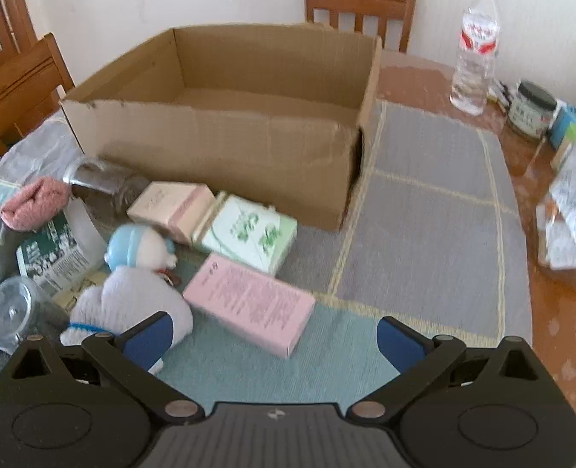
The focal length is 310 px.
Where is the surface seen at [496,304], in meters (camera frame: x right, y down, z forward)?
(0.173, 0.056, 0.216)

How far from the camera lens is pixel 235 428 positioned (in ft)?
0.162

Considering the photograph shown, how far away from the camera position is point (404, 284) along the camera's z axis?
0.232 m

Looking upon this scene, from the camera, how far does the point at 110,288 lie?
18.3 centimetres

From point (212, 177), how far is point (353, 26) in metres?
1.010

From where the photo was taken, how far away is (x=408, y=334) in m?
0.104

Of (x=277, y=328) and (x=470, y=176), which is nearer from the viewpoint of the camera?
(x=277, y=328)

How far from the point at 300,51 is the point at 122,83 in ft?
0.722

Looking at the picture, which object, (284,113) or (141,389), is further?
(284,113)

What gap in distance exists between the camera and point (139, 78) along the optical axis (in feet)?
1.112

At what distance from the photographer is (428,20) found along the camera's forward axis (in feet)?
2.767

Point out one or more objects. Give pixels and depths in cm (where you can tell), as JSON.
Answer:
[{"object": "pink carton", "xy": [172, 209], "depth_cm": 22.7}, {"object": "clear plastic cup", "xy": [10, 314]}, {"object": "clear jar", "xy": [108, 184]}, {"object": "soft toy", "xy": [133, 292], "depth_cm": 18.5}, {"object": "flat pink box", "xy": [249, 303], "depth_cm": 19.5}, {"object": "green-printed carton", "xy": [251, 235], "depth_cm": 21.8}]

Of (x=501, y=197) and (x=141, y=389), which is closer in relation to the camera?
(x=141, y=389)

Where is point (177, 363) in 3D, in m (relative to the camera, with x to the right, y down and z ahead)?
(-0.076, 0.089, 0.196)

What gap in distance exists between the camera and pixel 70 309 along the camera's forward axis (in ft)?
0.713

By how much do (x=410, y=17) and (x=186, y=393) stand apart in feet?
3.826

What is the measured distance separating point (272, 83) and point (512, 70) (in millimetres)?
1048

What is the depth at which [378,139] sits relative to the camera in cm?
34.8
